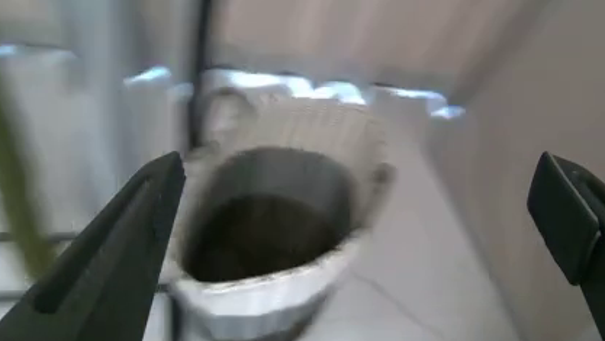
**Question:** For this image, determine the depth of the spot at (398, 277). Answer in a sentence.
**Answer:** Seen from the camera, the spot at (398, 277) lies at a depth of 1.29 m.

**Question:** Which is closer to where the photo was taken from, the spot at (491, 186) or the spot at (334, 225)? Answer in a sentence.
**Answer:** Checking the spot at (491, 186) against the spot at (334, 225), the one with less depth is the spot at (334, 225).

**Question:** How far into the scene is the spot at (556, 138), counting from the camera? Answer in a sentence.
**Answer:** The z-distance from the camera to the spot at (556, 138) is 1.21 m.

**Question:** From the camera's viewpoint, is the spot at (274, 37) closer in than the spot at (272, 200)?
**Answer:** No

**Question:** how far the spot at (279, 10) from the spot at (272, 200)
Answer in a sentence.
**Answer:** The spot at (279, 10) and the spot at (272, 200) sit about 0.65 m from each other.

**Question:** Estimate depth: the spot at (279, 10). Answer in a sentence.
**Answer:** The picture puts the spot at (279, 10) at a depth of 1.48 m.

